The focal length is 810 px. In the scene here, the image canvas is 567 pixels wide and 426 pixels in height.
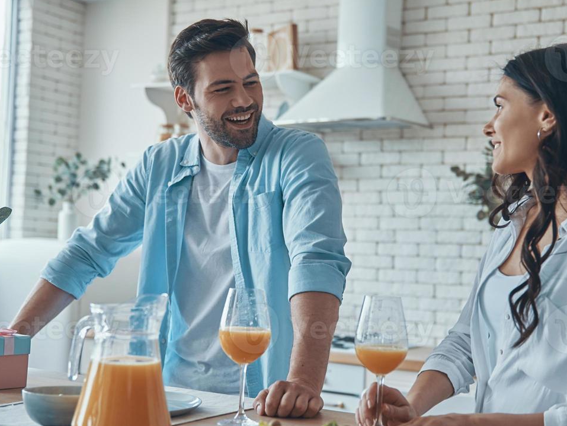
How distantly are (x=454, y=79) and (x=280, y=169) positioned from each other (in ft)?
7.34

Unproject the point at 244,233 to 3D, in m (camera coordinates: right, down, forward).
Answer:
(-0.10, 0.05, 2.09)

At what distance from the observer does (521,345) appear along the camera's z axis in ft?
4.83

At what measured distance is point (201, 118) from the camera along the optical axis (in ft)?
7.21

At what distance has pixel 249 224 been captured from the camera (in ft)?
6.81

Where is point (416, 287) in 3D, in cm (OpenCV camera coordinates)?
(67, 37, 410)

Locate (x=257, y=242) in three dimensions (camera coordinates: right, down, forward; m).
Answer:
(-0.07, 0.08, 2.06)

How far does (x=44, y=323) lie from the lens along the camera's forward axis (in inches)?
82.0

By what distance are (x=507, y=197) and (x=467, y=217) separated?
2.20 metres

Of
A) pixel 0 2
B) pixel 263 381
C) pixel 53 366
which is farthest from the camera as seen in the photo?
pixel 0 2

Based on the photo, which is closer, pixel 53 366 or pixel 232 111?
pixel 232 111

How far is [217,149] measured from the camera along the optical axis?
2.24 meters

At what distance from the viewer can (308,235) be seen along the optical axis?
187 centimetres

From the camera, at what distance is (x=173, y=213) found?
218cm

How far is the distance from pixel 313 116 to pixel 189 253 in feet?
6.55

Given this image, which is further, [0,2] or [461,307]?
[0,2]

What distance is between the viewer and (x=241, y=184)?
2125 mm

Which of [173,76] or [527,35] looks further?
[527,35]

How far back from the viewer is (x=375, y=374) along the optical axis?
1325 millimetres

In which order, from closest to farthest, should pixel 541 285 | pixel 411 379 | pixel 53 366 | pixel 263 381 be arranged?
pixel 541 285 → pixel 263 381 → pixel 411 379 → pixel 53 366

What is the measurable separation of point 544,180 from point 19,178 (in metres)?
4.01

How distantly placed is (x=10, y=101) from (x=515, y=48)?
3.02 metres

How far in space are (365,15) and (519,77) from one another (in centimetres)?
251
